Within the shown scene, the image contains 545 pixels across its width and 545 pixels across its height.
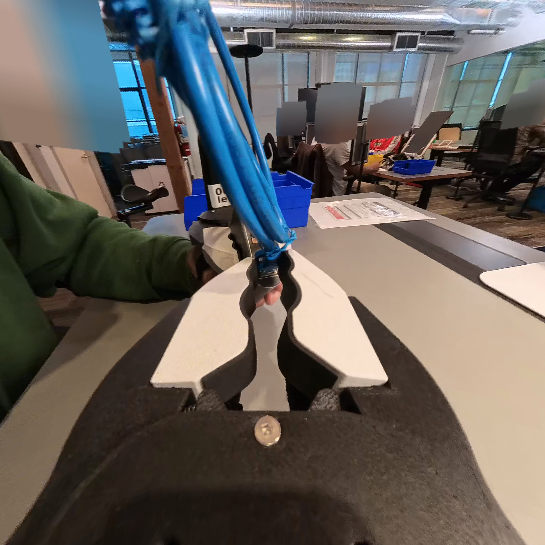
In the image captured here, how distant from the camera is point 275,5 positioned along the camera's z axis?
3828mm

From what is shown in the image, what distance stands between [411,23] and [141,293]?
6.736 metres

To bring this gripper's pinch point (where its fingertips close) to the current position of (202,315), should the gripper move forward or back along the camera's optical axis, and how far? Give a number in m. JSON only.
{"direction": "back", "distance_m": 0.059}

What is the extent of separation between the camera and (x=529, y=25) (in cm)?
450.1

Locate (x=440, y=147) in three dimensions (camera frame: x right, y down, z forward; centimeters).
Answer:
(293.3, -219.3, 400.1)

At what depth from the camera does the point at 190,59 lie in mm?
62

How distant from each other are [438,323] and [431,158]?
5.674 meters

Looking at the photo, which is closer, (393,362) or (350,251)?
(393,362)

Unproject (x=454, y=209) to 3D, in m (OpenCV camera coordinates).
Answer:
(2.587, -0.899, 3.254)

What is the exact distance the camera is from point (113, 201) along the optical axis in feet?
12.227

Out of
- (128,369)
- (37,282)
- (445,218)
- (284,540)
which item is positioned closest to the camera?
(284,540)

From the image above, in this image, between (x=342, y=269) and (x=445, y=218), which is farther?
(x=445, y=218)

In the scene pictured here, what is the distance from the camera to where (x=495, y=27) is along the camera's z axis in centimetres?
472.8

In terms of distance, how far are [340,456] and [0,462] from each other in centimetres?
28.1

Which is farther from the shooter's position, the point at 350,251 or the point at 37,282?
the point at 350,251

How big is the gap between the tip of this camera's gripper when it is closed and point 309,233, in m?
0.400

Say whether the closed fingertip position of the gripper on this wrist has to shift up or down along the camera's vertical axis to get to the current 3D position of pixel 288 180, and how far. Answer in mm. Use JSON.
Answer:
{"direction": "up", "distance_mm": 266}

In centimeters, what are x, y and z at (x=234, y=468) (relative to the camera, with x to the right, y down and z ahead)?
(-0.7, 3.8, 4.4)

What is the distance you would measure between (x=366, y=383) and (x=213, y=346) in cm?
4.7

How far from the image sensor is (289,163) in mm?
3934

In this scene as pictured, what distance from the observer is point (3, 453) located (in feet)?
0.594

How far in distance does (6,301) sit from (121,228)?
0.164 m

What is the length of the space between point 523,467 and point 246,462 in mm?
232

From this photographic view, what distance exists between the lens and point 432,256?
0.411m

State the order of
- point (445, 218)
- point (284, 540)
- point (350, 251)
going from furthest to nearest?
point (445, 218) → point (350, 251) → point (284, 540)

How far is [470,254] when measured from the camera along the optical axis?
0.410 m

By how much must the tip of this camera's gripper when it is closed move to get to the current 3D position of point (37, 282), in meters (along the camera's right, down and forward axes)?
(-0.323, 0.022, 0.170)
